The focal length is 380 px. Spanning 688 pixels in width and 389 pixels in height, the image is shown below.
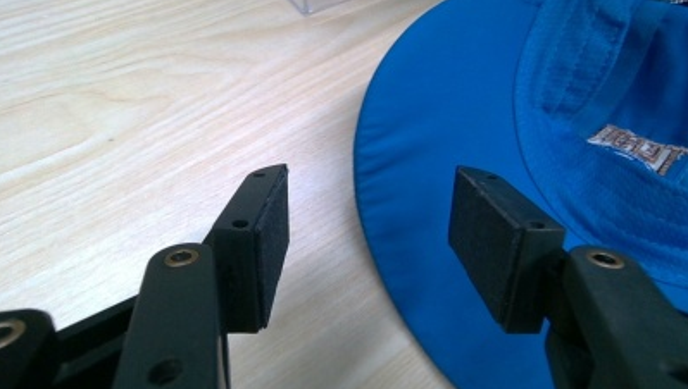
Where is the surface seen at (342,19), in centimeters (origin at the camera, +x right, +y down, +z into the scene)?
(-0.1, -8.6, 18.3)

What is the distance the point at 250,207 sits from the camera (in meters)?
0.080

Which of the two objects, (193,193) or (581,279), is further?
(193,193)

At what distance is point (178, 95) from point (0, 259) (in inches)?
3.19

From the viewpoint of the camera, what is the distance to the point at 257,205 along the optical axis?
8.1cm

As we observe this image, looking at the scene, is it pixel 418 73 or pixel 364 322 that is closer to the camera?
pixel 364 322

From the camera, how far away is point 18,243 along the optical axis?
119mm

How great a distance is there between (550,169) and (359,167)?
2.88 inches

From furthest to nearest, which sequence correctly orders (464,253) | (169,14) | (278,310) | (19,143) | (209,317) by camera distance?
(169,14)
(19,143)
(278,310)
(464,253)
(209,317)

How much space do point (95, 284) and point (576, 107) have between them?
191 mm

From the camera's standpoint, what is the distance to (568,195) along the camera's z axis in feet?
0.439

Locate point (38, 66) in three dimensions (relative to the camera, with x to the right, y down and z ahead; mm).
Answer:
(-126, -53, 155)

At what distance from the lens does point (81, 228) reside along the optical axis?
12.3 centimetres

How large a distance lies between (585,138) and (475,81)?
52 millimetres

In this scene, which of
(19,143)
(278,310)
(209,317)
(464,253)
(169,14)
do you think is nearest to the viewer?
(209,317)

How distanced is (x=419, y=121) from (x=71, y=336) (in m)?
0.115

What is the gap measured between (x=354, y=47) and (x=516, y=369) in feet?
0.473

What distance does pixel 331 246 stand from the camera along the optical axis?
12.7 centimetres

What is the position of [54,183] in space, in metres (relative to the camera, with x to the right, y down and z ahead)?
(-0.101, -0.004, 0.130)

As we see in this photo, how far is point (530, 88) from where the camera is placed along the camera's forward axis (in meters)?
0.154

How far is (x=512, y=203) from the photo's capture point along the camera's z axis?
0.269ft

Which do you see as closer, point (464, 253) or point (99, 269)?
point (464, 253)

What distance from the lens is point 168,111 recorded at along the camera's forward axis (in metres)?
0.149
